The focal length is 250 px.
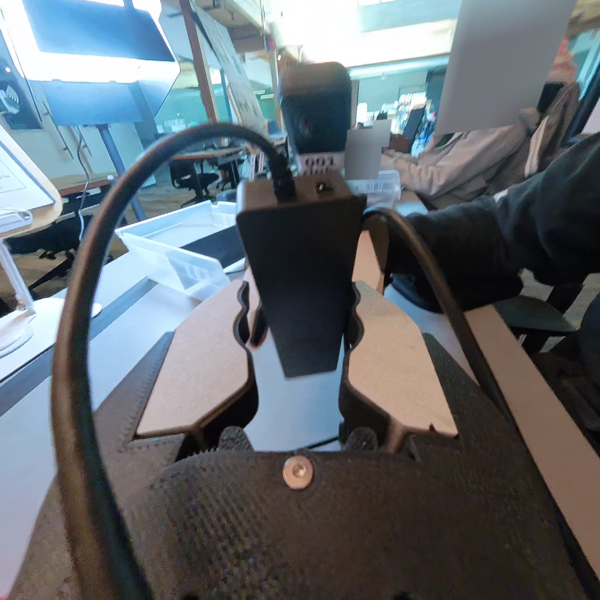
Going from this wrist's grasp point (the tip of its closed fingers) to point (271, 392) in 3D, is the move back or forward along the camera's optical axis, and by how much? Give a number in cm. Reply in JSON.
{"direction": "forward", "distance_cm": 12.4}

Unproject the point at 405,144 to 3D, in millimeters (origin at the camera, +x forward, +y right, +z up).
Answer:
(2611, 1091, 1612)

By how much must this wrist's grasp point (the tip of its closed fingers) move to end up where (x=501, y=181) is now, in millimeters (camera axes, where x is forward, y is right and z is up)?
(699, 676, 389)

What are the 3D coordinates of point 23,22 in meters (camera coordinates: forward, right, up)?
(0.321, -0.352, 0.354)

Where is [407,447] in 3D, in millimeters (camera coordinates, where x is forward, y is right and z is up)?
(60, 26, -35)

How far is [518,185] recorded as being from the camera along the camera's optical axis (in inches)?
12.84

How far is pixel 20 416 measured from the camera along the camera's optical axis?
26.9 cm

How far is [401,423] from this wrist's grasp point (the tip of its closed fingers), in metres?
0.09

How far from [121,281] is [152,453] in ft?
1.85

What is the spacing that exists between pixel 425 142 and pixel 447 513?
3.84m

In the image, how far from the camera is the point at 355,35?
16.201 ft

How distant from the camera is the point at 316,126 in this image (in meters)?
0.17

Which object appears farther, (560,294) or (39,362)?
(560,294)

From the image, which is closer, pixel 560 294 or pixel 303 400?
pixel 303 400

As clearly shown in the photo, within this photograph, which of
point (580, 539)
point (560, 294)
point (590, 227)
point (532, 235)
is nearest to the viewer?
point (580, 539)

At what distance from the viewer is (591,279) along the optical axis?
1298 mm

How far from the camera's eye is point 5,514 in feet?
0.65

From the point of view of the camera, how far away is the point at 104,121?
1.930 ft

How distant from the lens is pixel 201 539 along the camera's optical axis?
0.136 feet

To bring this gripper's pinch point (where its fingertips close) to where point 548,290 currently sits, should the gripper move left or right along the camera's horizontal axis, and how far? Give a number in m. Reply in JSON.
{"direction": "right", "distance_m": 1.340}

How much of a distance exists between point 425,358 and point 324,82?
0.16m

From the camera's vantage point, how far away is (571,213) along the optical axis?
27.1 centimetres

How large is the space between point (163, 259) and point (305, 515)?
435mm

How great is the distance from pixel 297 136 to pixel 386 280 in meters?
0.19

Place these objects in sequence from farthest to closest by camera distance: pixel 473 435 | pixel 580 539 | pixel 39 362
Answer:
1. pixel 39 362
2. pixel 580 539
3. pixel 473 435

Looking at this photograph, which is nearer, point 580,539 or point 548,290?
point 580,539

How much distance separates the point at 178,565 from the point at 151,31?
0.62m
